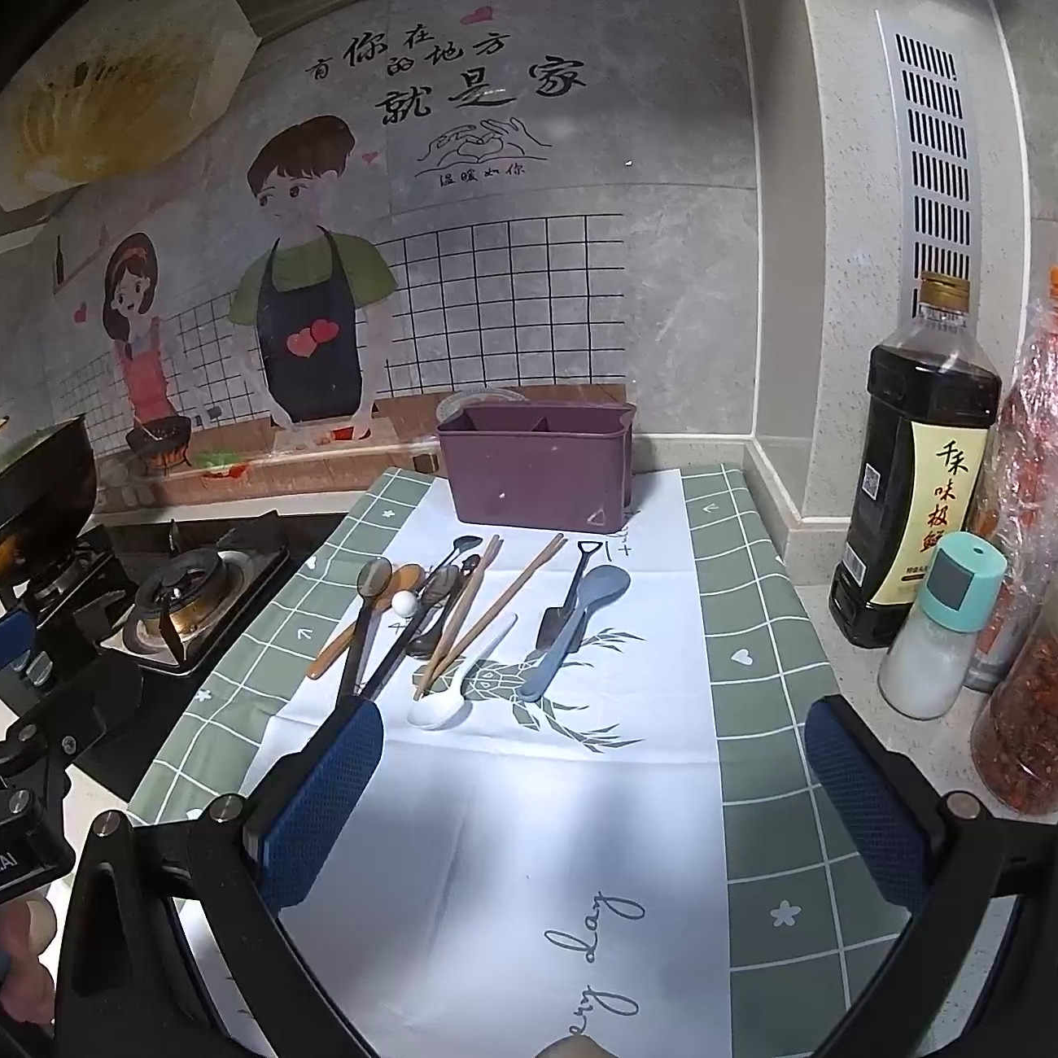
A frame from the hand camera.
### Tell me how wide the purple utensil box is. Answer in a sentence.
I'd say 18.7 centimetres.

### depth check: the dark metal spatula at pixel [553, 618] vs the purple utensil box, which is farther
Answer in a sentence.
It would be the purple utensil box.

